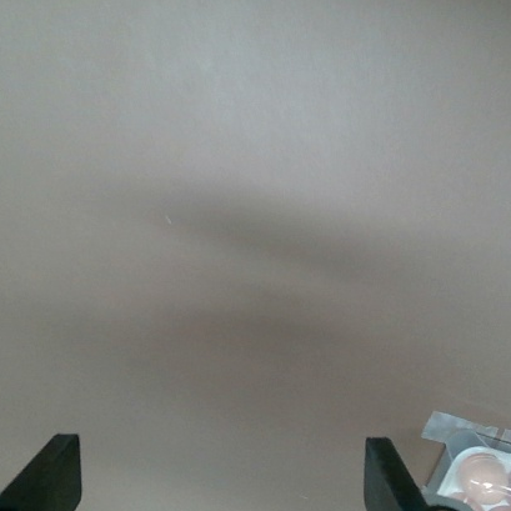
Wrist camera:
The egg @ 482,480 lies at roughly 17 inches from the camera.
